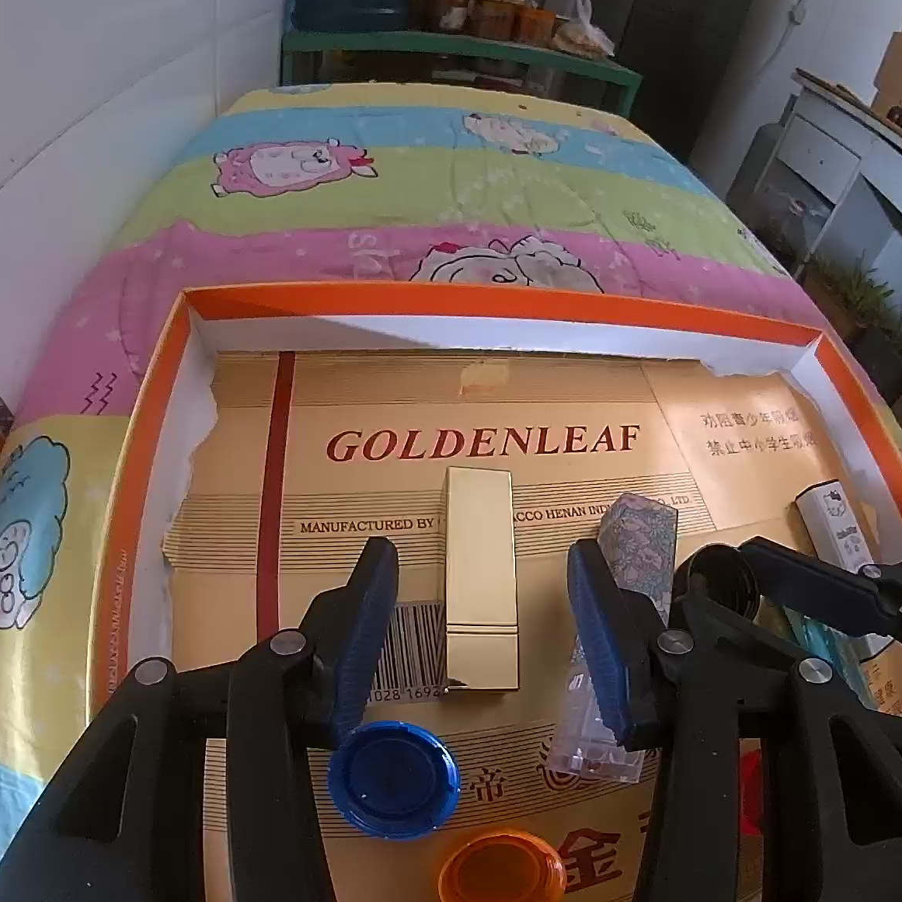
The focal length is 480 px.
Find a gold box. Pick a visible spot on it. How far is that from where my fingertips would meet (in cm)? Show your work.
Where the fingertips would meet: at (485, 551), depth: about 13.1 cm
Gold box: at (482, 578), depth: about 11.3 cm
Ahead = object depth - fingertip depth = 11.3 - 13.1 = -1.8 cm
Right of the fingertips: about -0.1 cm
Down from the fingertips: about 0.2 cm
Distance = sqrt(ahead^2 + right^2 + down^2) = sqrt((-1.8)^2 + (-0.1)^2 + 0.2^2) = 1.8 cm
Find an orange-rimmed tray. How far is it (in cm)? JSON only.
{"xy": [495, 301], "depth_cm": 17.0}
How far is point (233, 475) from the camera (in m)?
0.136
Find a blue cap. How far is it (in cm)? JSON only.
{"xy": [391, 778], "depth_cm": 8.9}
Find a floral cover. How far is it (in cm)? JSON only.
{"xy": [642, 548], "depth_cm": 12.4}
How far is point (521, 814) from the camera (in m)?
0.094
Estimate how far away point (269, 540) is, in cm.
12.6
